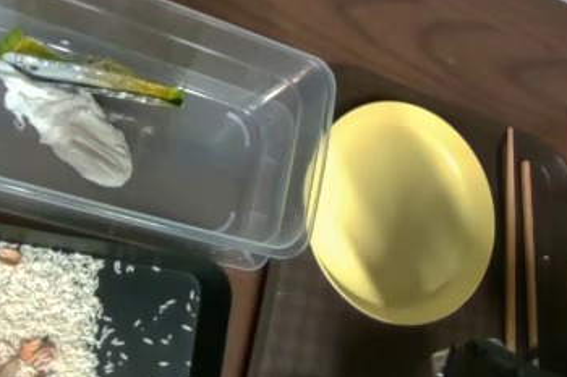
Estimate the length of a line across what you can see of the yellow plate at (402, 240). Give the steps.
Actual span ~ 18.3 cm
Opposite edges: (388, 320), (426, 110)
Span in pixels = sqrt((426 - 388)**2 + (320 - 110)**2) = 213 px
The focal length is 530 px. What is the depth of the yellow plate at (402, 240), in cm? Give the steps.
Depth = focal length * actual span / span in pixels = 530 * 18.3 / 213 = 45.5 cm
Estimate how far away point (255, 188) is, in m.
0.415
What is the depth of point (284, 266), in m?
0.414
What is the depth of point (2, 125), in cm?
36.8
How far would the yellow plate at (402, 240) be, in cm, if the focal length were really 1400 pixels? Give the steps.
Depth = focal length * actual span / span in pixels = 1400 * 18.3 / 213 = 120.3 cm
